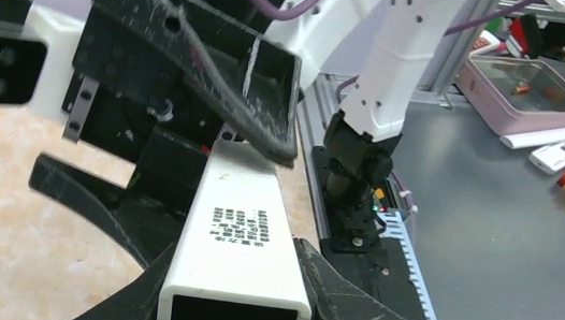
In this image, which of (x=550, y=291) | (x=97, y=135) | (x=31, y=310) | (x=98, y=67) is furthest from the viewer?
(x=550, y=291)

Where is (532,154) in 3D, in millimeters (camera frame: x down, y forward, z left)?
(-8, 844, -430)

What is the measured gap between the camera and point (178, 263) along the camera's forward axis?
0.096 meters

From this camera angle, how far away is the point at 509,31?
1139mm

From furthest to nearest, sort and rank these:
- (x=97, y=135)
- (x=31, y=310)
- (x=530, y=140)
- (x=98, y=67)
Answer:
(x=530, y=140)
(x=31, y=310)
(x=97, y=135)
(x=98, y=67)

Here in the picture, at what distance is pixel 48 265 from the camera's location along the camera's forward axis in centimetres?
51.1

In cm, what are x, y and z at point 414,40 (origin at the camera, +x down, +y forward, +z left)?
(-11.8, 48.3, -12.9)

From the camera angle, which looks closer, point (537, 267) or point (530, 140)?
point (537, 267)

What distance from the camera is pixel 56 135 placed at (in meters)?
0.658

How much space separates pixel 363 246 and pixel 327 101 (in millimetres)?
325

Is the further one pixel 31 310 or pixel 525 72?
pixel 525 72

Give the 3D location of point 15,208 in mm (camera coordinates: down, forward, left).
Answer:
(61, 554, 338)

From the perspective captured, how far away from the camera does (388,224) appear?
674 millimetres

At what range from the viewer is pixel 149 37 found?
0.207 m

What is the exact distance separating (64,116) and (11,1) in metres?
0.063

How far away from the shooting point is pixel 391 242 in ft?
2.131

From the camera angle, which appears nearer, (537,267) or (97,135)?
(97,135)

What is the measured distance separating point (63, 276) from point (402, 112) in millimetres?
433

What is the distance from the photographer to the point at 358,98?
0.551m

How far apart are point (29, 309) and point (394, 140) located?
462 millimetres

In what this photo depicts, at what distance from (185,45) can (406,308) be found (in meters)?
0.480

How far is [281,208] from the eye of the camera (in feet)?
0.454

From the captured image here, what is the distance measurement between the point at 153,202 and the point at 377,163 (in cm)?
37.4
